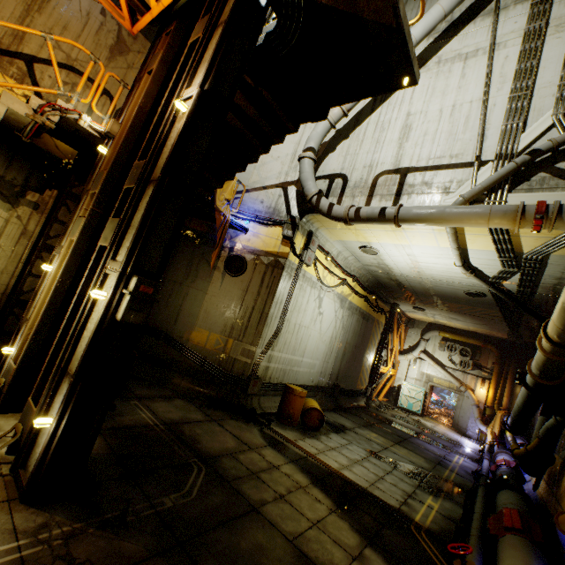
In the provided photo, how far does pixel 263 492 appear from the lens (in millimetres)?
5266

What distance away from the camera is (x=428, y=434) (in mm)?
15445

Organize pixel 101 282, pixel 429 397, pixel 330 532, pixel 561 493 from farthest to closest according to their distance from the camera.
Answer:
1. pixel 429 397
2. pixel 561 493
3. pixel 330 532
4. pixel 101 282

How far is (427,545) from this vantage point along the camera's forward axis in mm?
5336

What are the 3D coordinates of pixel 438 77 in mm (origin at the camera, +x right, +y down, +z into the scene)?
(4835, -6369, 8766)

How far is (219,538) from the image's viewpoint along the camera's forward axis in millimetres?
3873

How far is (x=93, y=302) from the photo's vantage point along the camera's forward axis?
410 centimetres

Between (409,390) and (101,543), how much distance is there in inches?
886

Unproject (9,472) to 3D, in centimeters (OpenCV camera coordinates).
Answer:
(-368, 256, 380)

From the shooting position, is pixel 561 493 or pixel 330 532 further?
pixel 561 493

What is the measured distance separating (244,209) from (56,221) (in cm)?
555

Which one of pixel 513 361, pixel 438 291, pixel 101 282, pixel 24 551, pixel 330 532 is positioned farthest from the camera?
pixel 513 361

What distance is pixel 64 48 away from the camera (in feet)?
24.0

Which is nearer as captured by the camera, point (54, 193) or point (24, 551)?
point (24, 551)

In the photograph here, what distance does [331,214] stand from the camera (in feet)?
28.8

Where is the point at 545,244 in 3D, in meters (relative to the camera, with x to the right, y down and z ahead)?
(6.65, -0.97, 7.15)

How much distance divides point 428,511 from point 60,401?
8013 millimetres

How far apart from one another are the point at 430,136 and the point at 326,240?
499cm

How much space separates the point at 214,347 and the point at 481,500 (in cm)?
878

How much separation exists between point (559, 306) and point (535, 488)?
10.8 m

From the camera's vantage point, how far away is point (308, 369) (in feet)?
40.8

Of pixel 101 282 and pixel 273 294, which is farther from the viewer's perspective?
pixel 273 294

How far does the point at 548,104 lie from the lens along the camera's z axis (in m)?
6.76
